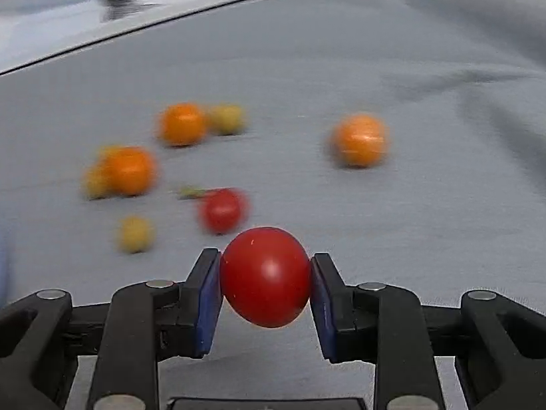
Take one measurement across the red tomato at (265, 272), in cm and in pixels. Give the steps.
Actual span ≈ 2.7 cm
Opposite edges: (265, 227), (265, 327)
Span in pixels = 327 - 227 = 100 px
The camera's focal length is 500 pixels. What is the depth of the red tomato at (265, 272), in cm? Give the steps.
Depth = focal length × actual span / span in pixels = 500 × 2.7 / 100 = 13.5 cm
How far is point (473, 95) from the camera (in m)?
0.402
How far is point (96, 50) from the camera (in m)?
0.527
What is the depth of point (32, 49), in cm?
56.6
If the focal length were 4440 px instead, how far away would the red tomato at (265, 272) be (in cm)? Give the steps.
Depth = focal length × actual span / span in pixels = 4440 × 2.7 / 100 = 119.9 cm
